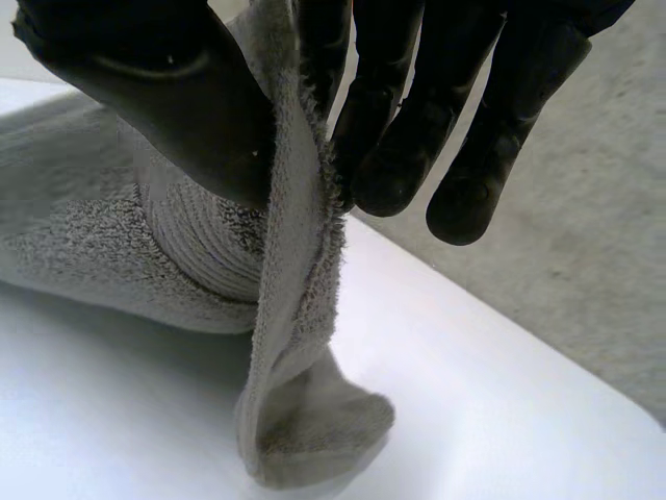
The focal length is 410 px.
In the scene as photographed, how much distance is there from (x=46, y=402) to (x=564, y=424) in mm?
551

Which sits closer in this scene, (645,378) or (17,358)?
(17,358)

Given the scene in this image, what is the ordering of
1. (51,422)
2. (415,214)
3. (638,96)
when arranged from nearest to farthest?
1. (51,422)
2. (638,96)
3. (415,214)

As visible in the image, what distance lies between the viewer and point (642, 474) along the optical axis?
18.97 inches

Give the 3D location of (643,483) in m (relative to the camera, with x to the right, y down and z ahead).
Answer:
(0.362, 0.273, 0.469)

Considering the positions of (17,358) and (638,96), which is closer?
(17,358)

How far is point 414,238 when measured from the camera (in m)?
0.77

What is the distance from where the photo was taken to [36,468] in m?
0.27

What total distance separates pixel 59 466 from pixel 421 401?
329mm

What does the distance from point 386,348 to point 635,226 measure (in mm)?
405

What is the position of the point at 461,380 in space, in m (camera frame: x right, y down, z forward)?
(0.163, 0.165, 0.502)

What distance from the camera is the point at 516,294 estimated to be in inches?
27.06

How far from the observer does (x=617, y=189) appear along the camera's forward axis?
0.58 meters

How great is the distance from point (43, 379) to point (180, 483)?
0.13 m

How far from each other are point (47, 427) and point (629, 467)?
1.983 feet

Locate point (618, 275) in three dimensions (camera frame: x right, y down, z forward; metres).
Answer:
(0.429, 0.043, 0.603)

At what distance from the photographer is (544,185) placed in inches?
24.86

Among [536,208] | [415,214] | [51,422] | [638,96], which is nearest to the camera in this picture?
[51,422]

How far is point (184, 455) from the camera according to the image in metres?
0.30

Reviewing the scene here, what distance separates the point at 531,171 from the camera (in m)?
0.64

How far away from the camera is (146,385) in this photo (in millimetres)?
339

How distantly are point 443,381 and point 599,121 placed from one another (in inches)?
16.87
